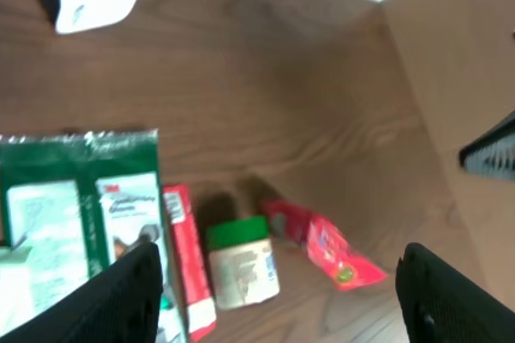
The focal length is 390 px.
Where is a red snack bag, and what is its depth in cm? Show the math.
Location: (296, 223)
Edge pixels: (271, 200), (369, 285)
Size in pixels = sqrt((369 - 271)^2 + (285 - 200)^2) = 130 px
True size: about 15.3 cm
Distance from the camera = focal length * true size / size in pixels = 390 * 15.3 / 130 = 45.9 cm
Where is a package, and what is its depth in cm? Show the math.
Location: (78, 180)
Edge pixels: (32, 248), (166, 228)
Size in pixels = sqrt((166 - 32)^2 + (248 - 228)^2) = 135 px
True size: about 11.8 cm
Distance from the camera = focal length * true size / size in pixels = 390 * 11.8 / 135 = 34.1 cm
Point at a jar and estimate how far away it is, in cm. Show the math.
Location: (243, 269)
Edge pixels: (234, 220), (249, 303)
Size in pixels = sqrt((249 - 234)^2 + (303 - 220)^2) = 84 px
True size: about 8.1 cm
Distance from the camera = focal length * true size / size in pixels = 390 * 8.1 / 84 = 37.6 cm
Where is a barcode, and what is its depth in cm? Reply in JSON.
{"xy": [171, 197], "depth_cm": 41.6}
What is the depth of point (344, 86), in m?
0.750
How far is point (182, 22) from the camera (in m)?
0.521
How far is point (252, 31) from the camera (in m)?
0.613
